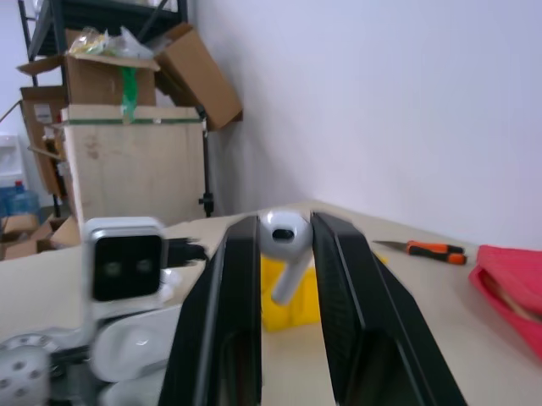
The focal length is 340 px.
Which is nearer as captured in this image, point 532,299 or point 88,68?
point 532,299

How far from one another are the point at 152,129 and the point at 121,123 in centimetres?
9.8

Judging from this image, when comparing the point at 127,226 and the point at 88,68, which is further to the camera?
the point at 88,68

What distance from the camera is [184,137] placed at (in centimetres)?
115.1

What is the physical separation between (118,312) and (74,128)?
3.006 ft

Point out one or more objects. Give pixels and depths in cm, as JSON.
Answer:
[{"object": "tiny glossy white earbud", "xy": [284, 238], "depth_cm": 10.0}]

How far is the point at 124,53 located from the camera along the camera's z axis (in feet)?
3.21

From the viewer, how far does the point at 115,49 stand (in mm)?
973

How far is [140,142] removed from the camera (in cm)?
106.0

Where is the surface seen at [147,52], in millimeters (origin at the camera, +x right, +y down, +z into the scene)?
(-363, -472, 1036)

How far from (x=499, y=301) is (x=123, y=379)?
0.45 m

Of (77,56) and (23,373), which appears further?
(77,56)

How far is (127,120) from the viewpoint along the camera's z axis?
3.345 ft

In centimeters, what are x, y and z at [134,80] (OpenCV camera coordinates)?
(-39.4, -37.0, 100.6)

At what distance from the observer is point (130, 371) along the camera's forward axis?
198 millimetres

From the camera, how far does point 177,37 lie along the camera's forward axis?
1.19 metres

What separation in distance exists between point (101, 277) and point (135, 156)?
948mm

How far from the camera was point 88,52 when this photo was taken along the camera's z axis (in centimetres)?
92.2
